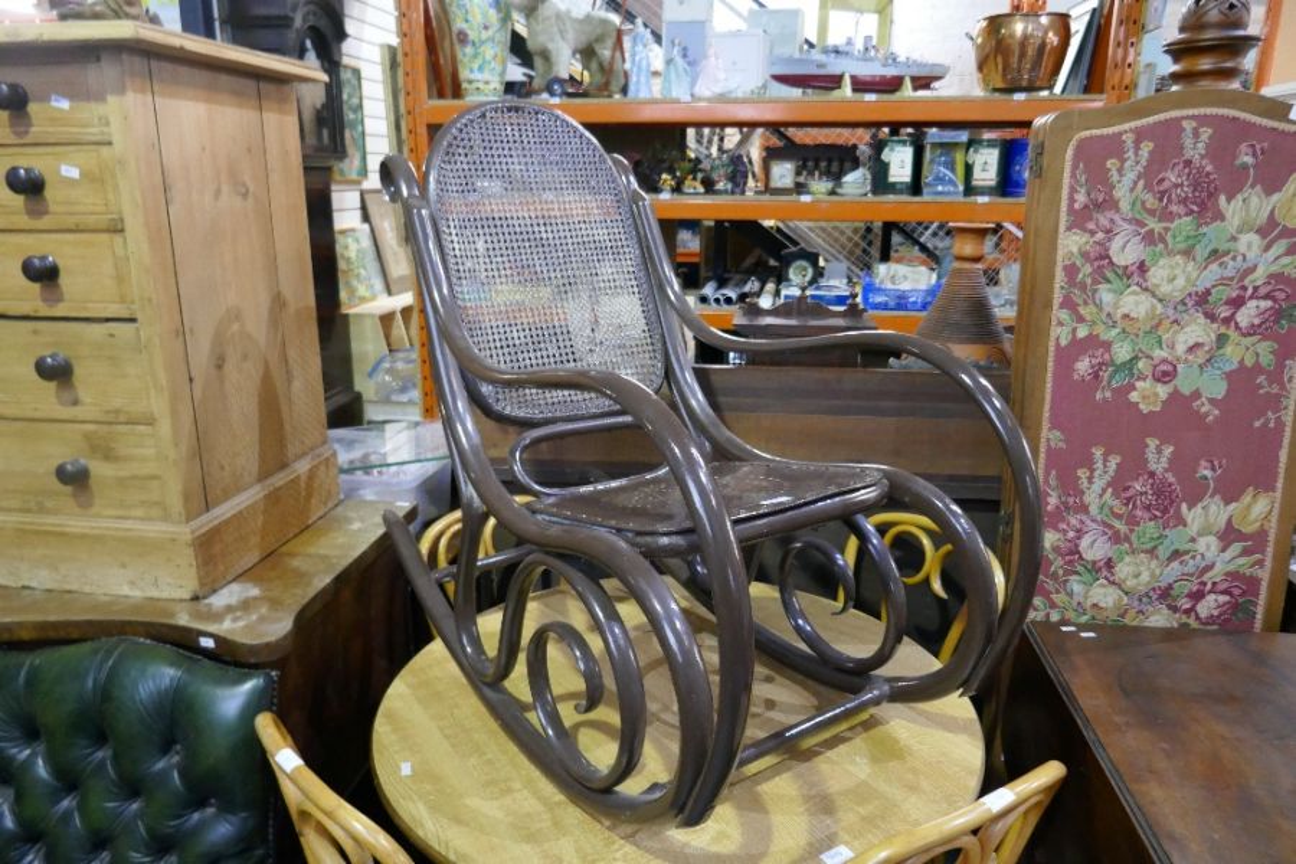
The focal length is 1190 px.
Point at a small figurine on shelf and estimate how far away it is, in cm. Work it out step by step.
Location: (640, 64)
Edges: (640, 98), (641, 19)
Size in the image = √((641 - 640)² + (98 - 19)²) = 79 px
Physical size ≈ 18.3 cm
Distance from the camera = focal length × physical size / size in the image = 1190 × 18.3 / 79 = 275.7 cm
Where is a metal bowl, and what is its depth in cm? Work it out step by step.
Location: (1021, 51)
Edges: (977, 65), (1070, 33)
Size in the image = √((1070 - 977)² + (65 - 33)²) = 98 px
Physical size ≈ 21.1 cm
Distance from the camera = focal length × physical size / size in the image = 1190 × 21.1 / 98 = 256.2 cm
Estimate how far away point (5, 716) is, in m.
1.829
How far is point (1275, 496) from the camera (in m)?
2.051
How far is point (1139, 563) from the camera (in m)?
2.105
